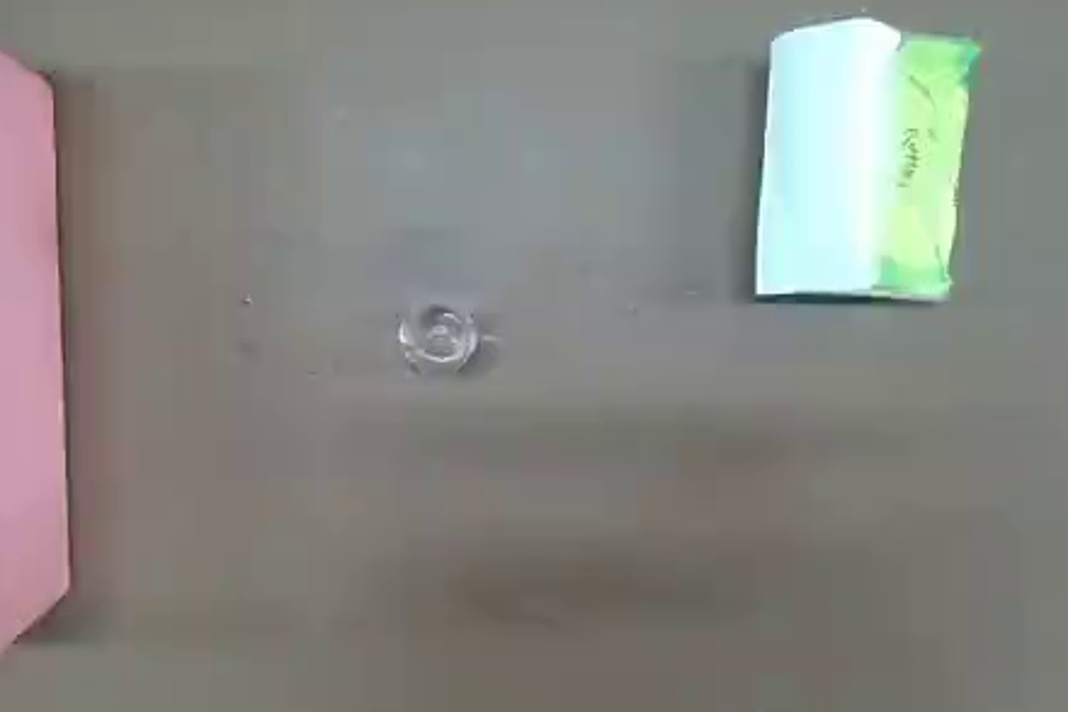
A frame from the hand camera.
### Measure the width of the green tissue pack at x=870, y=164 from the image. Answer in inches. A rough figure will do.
4 in

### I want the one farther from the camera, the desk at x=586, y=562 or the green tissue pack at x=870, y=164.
the desk

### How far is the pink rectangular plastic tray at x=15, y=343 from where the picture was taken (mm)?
482 mm

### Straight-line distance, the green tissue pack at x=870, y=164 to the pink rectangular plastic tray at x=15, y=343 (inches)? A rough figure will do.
17 in

